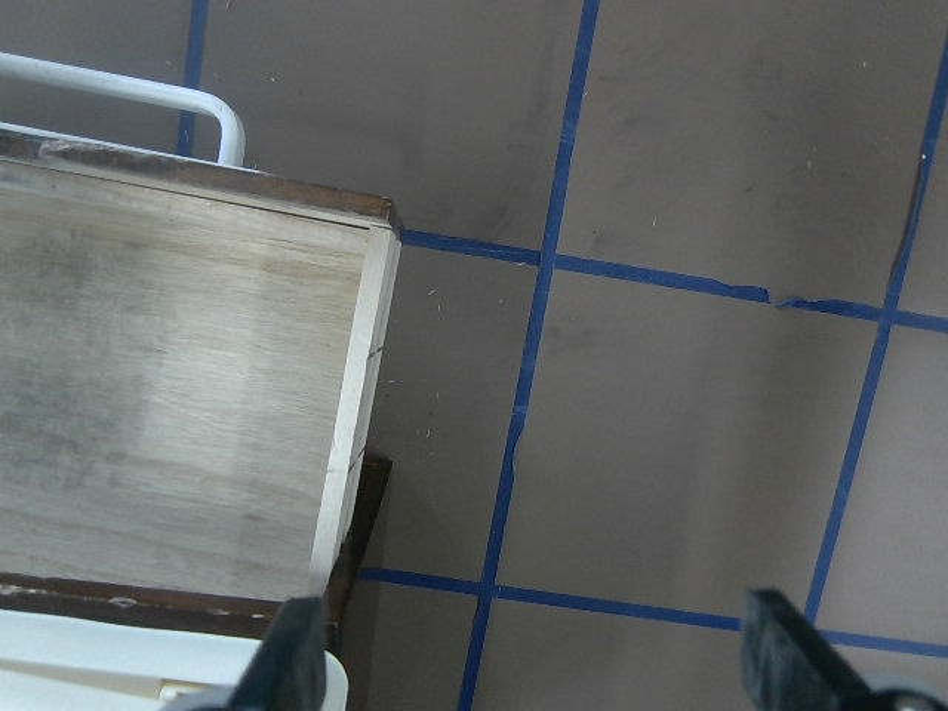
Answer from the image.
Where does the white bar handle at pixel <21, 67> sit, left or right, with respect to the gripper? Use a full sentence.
The side of the gripper that the white bar handle at pixel <21, 67> is on is the left.
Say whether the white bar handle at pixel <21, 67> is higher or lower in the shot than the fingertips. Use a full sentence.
In the shot, the white bar handle at pixel <21, 67> appears higher than the fingertips.
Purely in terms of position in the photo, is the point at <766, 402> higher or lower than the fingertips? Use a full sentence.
In the photo, the point at <766, 402> appears higher than the fingertips.
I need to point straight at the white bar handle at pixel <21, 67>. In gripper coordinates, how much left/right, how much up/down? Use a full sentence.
The sideways and vertical offset from the gripper's axis to the white bar handle at pixel <21, 67> is 21.5 centimetres to the left and 17.1 centimetres up.
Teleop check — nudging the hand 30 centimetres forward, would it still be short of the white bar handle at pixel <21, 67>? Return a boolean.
false
